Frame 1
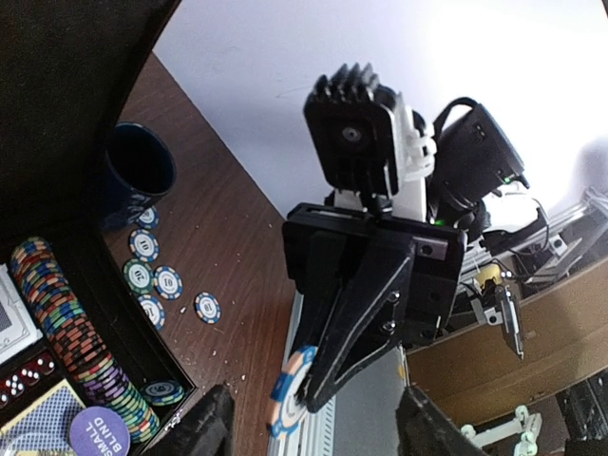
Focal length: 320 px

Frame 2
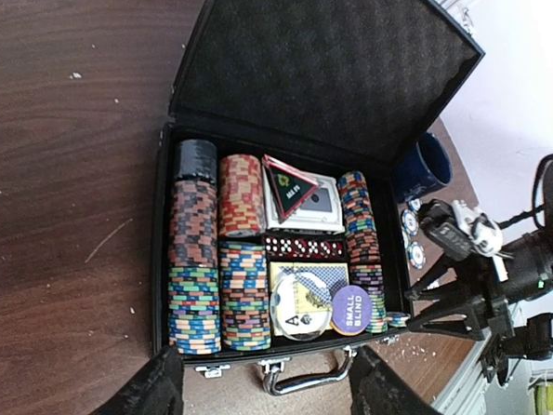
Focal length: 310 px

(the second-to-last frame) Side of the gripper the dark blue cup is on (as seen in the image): left
